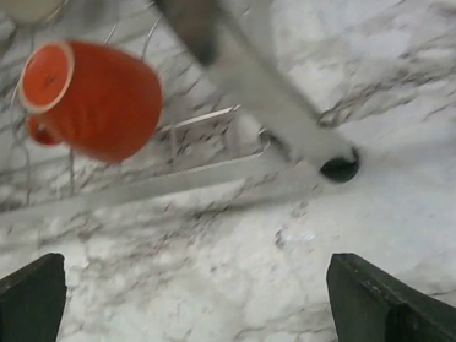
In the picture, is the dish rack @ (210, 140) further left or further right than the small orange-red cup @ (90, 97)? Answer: right
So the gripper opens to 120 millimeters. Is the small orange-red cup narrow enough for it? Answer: yes
